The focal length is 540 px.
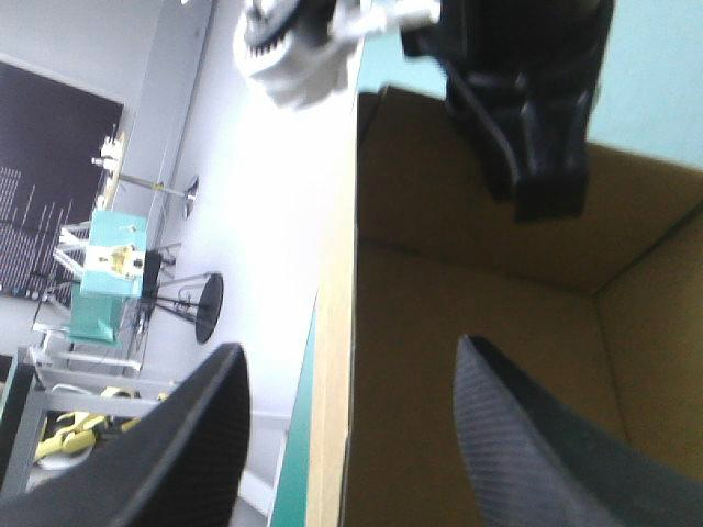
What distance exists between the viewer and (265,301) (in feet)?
8.730

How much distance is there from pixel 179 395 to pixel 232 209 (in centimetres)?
337.7

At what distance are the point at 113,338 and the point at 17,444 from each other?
181.9cm

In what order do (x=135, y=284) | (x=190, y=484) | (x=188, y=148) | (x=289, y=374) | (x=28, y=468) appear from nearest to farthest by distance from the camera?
(x=190, y=484), (x=28, y=468), (x=289, y=374), (x=135, y=284), (x=188, y=148)

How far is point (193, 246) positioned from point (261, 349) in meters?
1.593

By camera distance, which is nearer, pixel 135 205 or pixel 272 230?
pixel 272 230

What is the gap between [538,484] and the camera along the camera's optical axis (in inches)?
2.87

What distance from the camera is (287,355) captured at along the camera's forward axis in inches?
91.30

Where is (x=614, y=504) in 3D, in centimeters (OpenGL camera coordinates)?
(3.0, -3.0, -6.1)

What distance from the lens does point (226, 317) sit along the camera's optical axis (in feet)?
9.965

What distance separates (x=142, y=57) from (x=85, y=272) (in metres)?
1.972

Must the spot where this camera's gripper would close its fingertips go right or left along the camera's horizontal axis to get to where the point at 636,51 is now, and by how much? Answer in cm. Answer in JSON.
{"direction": "right", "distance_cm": 18.1}

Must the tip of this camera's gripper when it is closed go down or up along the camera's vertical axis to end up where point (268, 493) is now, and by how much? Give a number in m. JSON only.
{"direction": "down", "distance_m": 0.949}

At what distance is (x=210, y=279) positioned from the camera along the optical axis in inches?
133.78

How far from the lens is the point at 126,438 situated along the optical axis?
0.080 meters

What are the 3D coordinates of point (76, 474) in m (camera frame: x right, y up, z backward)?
(-0.035, -0.031, -0.070)

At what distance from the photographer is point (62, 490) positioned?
6.6 centimetres

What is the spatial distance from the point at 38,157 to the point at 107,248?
127.7 centimetres

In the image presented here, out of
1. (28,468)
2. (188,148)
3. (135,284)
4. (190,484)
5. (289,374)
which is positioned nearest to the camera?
(190,484)

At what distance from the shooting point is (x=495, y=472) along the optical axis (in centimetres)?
9.3

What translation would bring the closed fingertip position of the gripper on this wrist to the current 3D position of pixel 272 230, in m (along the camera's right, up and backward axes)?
(-0.382, 0.065, -2.665)

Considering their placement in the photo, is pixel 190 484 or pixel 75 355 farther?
pixel 75 355

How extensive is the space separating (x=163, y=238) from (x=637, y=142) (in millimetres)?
4320

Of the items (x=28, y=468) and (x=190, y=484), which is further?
(x=28, y=468)

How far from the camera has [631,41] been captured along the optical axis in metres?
0.352

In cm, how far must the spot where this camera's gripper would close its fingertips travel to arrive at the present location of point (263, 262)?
271.2

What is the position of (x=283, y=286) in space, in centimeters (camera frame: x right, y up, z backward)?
(-29.4, -23.1, -252.2)
